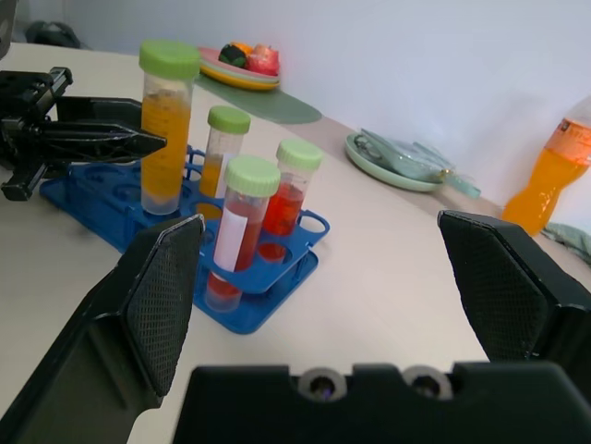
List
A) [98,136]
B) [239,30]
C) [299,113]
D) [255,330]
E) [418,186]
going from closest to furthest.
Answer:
1. [98,136]
2. [255,330]
3. [418,186]
4. [299,113]
5. [239,30]

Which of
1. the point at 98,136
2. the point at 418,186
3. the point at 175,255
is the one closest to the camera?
the point at 175,255

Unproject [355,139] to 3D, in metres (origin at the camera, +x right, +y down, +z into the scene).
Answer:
(0.118, -0.149, 0.661)

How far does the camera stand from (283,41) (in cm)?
84.1

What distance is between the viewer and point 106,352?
6.1 centimetres

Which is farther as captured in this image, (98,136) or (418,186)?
(418,186)

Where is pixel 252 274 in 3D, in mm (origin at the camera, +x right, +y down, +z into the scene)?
(-27, 37, 256)

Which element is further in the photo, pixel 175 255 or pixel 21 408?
pixel 175 255

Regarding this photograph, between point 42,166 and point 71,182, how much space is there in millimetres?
68

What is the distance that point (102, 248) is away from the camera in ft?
0.980

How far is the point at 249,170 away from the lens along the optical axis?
218mm

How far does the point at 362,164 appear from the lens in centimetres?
59.2

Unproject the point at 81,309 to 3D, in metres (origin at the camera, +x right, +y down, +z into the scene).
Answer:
(-0.035, 0.015, 0.061)

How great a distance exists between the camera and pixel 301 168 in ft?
0.886

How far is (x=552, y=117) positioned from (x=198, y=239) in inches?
26.07

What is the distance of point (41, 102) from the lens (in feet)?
0.821

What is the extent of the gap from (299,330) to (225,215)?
0.376 ft

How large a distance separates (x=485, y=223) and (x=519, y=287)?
18mm

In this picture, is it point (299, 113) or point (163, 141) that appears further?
point (299, 113)

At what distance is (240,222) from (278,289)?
96 millimetres

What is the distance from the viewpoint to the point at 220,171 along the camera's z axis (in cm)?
31.3

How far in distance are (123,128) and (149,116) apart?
1.8 cm

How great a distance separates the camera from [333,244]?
0.395m
